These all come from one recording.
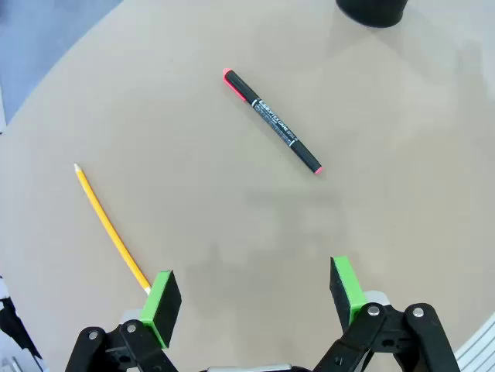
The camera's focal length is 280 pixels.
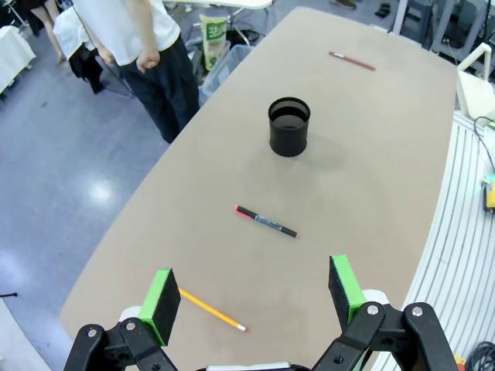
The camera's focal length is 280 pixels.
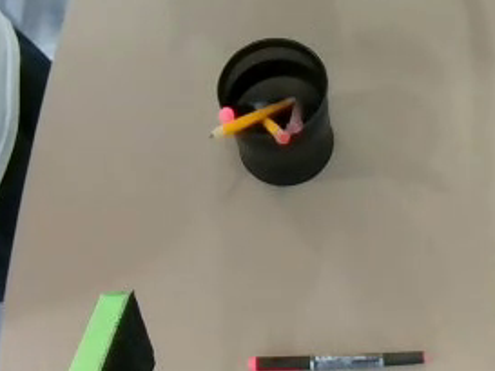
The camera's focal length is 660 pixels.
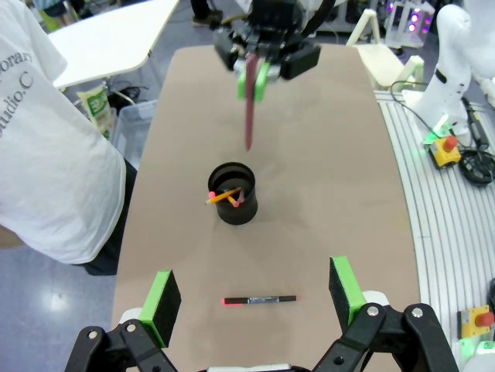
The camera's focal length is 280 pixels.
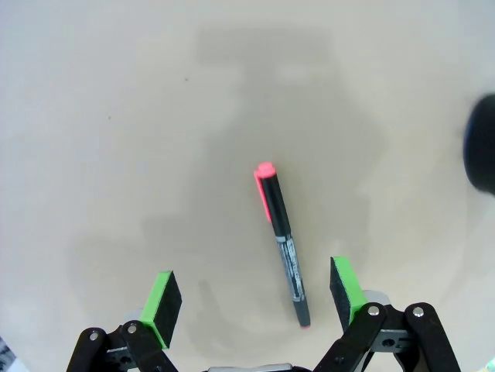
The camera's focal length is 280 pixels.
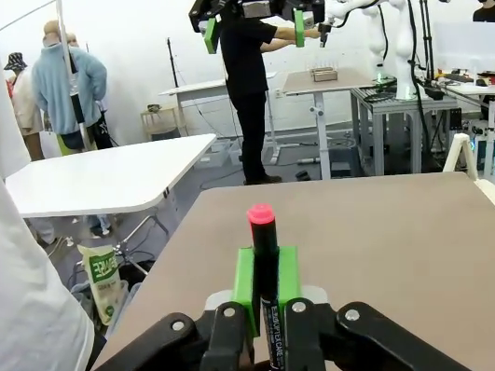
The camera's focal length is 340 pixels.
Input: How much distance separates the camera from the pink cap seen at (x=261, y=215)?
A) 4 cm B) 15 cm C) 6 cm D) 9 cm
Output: B
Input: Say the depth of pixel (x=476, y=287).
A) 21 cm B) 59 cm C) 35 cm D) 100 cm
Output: C
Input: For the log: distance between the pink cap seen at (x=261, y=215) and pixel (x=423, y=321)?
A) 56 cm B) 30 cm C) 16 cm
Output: B
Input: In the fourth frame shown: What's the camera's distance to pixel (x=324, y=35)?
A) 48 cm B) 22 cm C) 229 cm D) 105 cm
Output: C
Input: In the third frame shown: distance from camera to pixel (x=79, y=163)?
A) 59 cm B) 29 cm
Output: A
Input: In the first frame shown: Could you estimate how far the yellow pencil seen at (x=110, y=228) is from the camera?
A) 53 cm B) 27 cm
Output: B
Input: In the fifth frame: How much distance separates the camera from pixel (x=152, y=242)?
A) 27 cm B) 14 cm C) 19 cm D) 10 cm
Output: C
